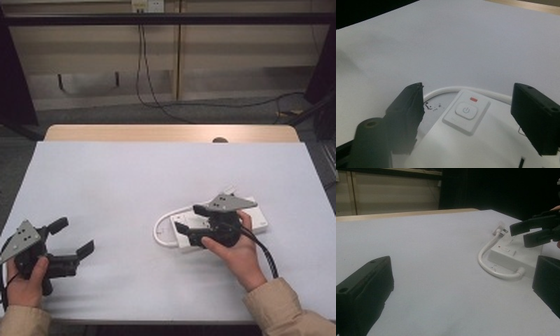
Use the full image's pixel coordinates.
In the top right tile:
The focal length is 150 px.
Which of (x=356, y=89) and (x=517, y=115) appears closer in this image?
(x=517, y=115)

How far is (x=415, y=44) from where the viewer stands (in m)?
0.282

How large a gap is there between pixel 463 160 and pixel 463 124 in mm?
28

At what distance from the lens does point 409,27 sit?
1.121ft

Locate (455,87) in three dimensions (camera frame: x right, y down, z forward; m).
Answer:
(0.009, 0.004, 0.182)

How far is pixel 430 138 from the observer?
0.393ft

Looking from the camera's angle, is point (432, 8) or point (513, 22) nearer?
point (513, 22)

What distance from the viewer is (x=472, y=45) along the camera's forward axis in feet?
0.837

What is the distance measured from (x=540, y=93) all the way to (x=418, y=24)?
1.074 ft

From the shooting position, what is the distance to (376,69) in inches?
9.57

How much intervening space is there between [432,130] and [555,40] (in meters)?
0.239

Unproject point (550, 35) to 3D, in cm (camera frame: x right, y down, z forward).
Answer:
(17.1, -8.1, 24.5)

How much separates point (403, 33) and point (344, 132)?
0.222 metres

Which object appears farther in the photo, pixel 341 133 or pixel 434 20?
pixel 434 20

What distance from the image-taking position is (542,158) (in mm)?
97

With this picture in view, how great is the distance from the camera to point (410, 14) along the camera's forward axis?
0.406 m

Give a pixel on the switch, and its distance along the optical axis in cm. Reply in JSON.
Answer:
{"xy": [466, 111], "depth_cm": 13.0}

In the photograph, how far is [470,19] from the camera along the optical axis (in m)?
0.332
